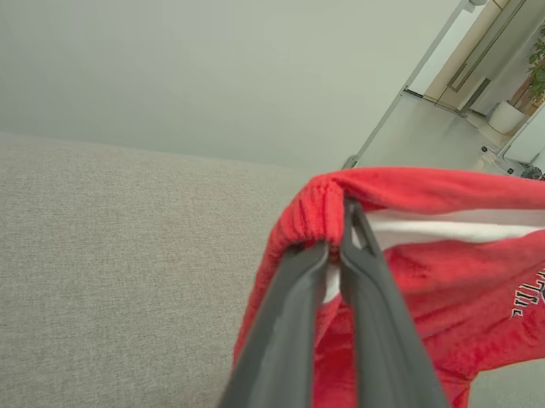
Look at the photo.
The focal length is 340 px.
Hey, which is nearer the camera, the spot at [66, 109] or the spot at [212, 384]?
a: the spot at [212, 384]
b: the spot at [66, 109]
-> a
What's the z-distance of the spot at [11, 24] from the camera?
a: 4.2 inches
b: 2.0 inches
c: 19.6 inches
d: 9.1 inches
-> c
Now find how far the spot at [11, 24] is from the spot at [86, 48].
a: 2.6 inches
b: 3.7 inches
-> b
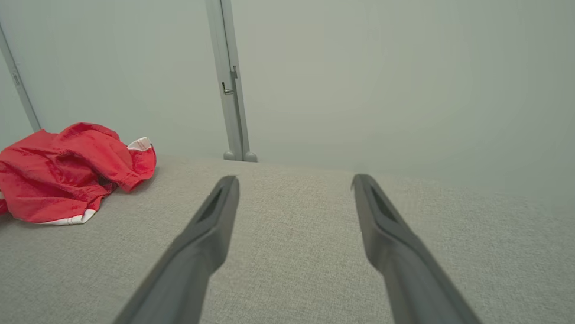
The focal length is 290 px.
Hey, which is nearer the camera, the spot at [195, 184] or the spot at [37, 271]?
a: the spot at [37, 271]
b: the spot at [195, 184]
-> a
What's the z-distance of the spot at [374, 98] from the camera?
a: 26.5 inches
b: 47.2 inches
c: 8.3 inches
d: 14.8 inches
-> a
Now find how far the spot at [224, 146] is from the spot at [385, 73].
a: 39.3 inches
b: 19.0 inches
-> b
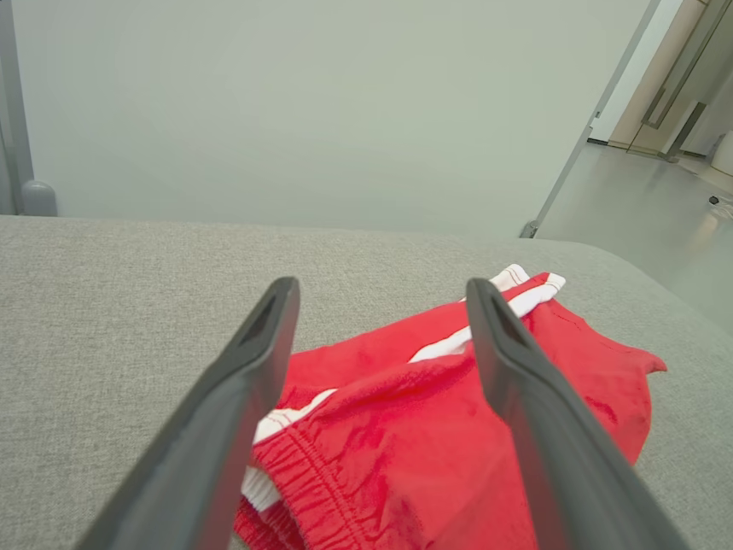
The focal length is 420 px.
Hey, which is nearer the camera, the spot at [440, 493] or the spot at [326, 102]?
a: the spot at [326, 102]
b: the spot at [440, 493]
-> b
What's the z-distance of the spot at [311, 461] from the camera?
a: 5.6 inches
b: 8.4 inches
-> a
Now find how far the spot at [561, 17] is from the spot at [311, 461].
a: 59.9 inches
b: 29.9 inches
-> b
